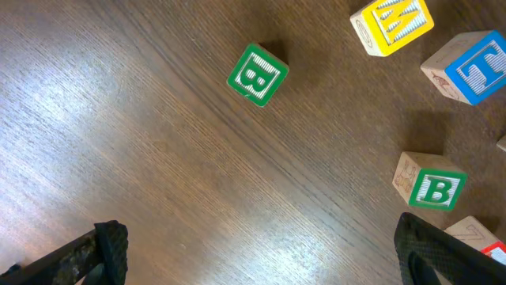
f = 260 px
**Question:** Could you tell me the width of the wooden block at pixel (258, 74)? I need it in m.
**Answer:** Approximately 0.030 meters

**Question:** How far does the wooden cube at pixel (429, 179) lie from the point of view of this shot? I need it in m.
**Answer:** Approximately 0.172 meters

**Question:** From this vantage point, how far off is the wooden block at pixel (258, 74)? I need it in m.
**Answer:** Approximately 0.164 meters

